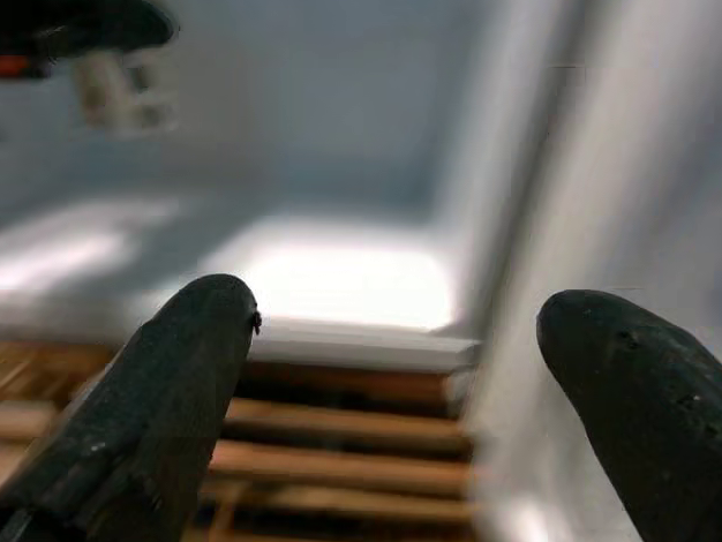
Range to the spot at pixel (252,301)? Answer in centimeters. About 10.0 centimeters.
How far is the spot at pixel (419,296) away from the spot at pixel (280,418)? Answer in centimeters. About 12.4 centimeters.
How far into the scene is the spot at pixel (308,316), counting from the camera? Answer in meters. About 0.314 meters.
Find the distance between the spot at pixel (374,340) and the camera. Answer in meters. About 0.311 meters.
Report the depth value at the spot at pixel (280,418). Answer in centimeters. About 30.2 centimeters.
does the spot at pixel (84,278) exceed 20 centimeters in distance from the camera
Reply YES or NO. YES.
